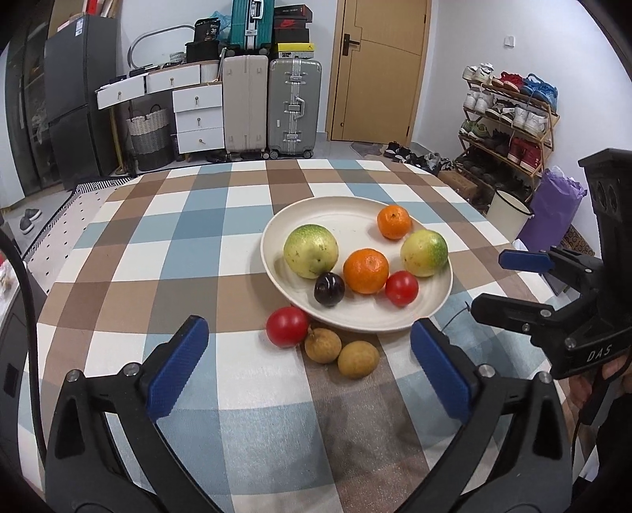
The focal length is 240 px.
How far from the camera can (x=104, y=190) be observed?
1.573m

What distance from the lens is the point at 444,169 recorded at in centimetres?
197.1

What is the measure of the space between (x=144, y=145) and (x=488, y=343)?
2.497 m

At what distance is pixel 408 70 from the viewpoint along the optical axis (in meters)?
2.204

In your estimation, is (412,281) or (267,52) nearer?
(412,281)

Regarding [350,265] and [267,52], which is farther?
[267,52]

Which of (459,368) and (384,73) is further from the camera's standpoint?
(384,73)

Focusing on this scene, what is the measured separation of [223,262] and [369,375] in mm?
220

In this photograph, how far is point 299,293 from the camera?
26.6 cm

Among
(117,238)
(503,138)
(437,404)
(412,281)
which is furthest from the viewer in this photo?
(503,138)

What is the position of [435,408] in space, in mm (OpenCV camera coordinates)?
(120, 153, 170)

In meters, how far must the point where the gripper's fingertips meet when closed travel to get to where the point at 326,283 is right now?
0.115

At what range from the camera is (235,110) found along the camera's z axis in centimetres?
175.7

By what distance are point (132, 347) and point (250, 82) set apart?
206.5cm

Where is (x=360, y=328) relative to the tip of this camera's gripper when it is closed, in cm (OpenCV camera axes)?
(4.5, 3.7, 7.4)

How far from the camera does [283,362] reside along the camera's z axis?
8.18 inches

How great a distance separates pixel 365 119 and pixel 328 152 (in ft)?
2.799

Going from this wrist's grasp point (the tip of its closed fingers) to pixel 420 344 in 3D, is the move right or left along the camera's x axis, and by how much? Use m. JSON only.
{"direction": "right", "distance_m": 0.050}

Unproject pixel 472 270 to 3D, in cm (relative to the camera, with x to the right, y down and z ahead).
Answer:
(26.1, 3.7, 32.5)

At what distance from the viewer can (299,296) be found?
26.3 centimetres

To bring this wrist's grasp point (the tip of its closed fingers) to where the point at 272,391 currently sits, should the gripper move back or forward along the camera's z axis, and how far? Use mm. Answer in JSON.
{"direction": "forward", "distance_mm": 53}

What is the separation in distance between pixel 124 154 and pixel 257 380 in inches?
100.75

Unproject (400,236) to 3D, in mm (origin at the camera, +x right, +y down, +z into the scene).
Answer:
(135, -16, 343)

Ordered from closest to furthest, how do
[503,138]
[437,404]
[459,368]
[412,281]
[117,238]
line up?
[459,368] → [437,404] → [412,281] → [117,238] → [503,138]

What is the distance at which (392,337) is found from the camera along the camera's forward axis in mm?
235

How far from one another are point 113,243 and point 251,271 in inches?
10.00

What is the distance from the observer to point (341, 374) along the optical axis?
7.91 inches
